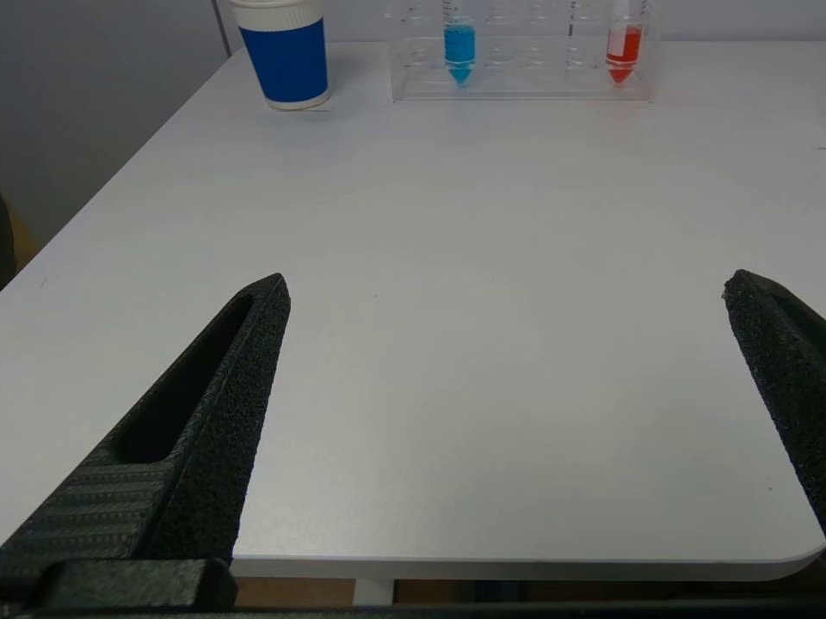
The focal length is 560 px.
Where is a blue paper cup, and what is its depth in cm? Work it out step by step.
Location: (290, 41)
Endpoints: (250, 55), (324, 50)
Apparent size = sqrt((324 - 250)**2 + (55 - 50)**2) = 74 px
Actual size ~ 6.4 cm
Depth = focal length * actual size / apparent size = 560 * 6.4 / 74 = 48.4 cm
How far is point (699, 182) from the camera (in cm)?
40.8
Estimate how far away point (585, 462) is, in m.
0.239
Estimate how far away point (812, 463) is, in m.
0.089
